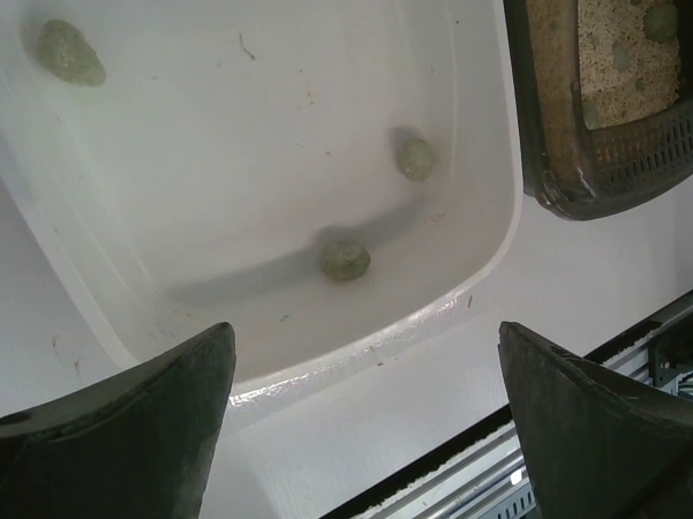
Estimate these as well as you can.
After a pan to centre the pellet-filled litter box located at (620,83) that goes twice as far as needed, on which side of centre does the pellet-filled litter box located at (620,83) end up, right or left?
Left.

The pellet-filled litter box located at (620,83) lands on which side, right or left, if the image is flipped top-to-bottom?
Right.

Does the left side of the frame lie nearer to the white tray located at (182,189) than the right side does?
Yes.

